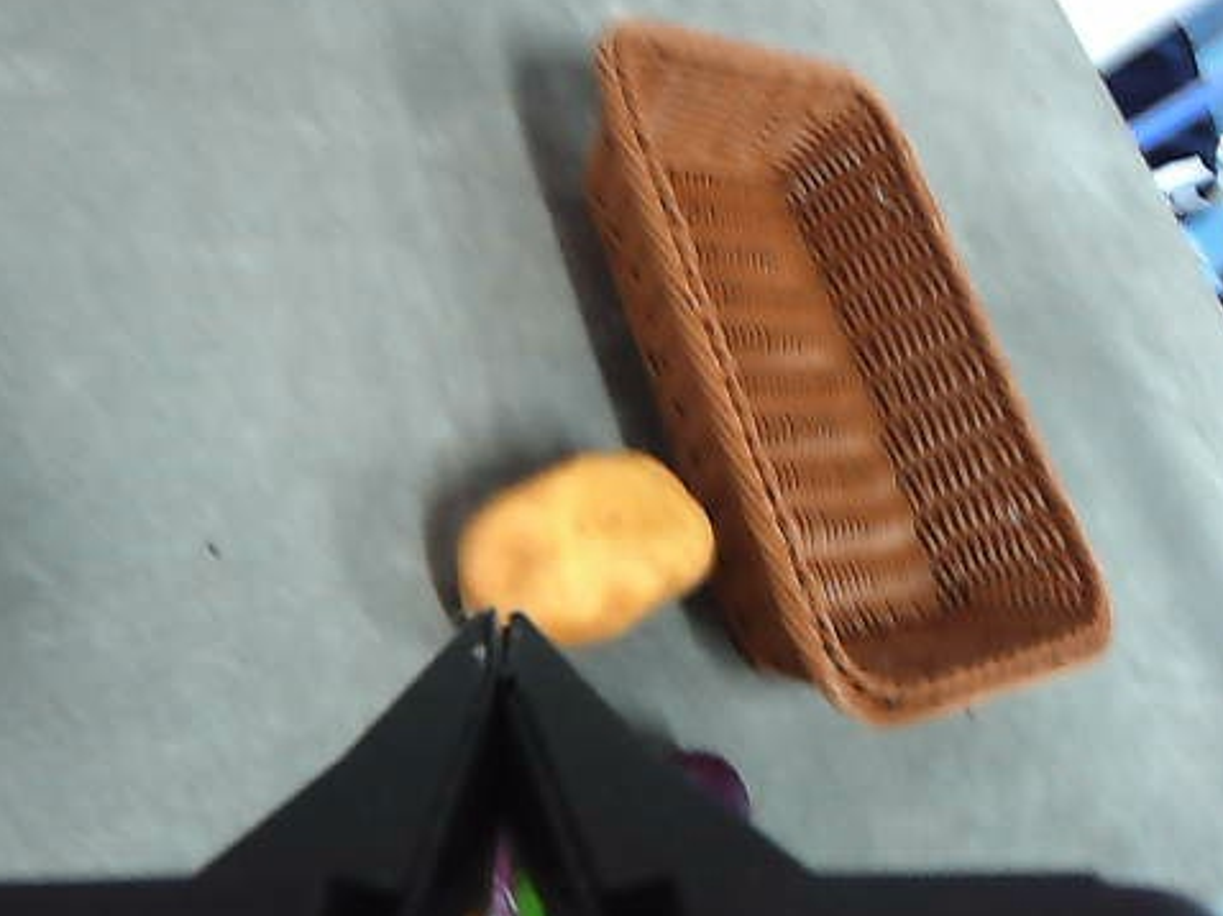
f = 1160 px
**Question:** Could you tell me how long the basket at (837, 369) is in the real world? A rough figure will do.
**Answer:** 11 inches

**Question:** At what distance from the camera does the potato at (587, 546) appear? A rough figure will do.
**Answer:** 14 inches

